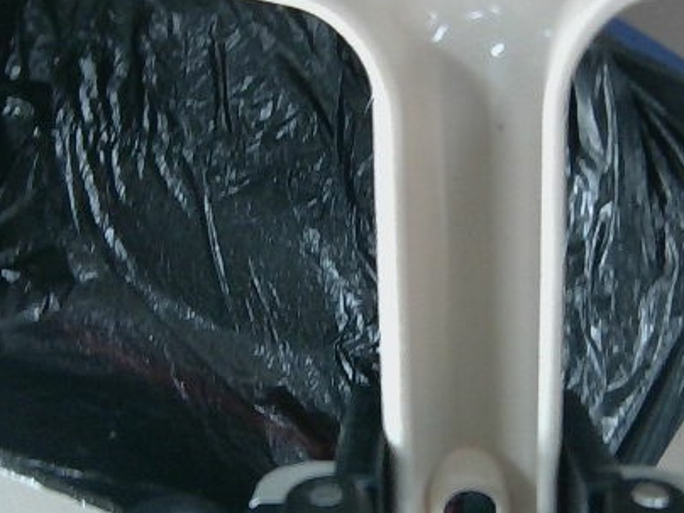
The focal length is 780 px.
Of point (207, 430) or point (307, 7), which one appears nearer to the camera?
point (307, 7)

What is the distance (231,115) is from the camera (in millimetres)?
363

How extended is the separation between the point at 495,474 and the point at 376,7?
8.2 cm

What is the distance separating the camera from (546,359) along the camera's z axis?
0.423 feet

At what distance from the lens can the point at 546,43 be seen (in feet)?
0.41

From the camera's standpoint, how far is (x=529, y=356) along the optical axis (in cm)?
13.1

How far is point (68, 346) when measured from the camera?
15.25 inches

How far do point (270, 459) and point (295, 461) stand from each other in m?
0.01

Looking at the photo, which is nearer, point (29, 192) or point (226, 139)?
point (226, 139)

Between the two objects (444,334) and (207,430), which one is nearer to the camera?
(444,334)

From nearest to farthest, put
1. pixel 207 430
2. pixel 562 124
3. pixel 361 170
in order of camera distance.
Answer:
pixel 562 124, pixel 361 170, pixel 207 430

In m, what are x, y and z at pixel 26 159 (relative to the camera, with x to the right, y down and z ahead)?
(-0.151, -0.046, 0.390)

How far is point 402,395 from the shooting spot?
0.13 meters

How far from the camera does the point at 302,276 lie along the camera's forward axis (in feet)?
1.21

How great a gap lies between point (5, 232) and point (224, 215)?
0.11m

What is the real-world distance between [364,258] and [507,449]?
0.756 feet

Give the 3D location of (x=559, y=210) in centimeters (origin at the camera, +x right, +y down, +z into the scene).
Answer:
(3.6, -0.8, 12.8)

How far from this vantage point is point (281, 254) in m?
0.37

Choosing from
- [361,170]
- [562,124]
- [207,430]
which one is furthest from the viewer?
[207,430]

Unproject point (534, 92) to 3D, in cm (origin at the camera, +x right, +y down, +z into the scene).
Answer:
(3.1, -2.7, 12.6)

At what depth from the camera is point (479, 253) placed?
0.13 m

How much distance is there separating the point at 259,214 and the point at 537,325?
9.88 inches

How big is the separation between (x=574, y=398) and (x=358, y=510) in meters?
0.05
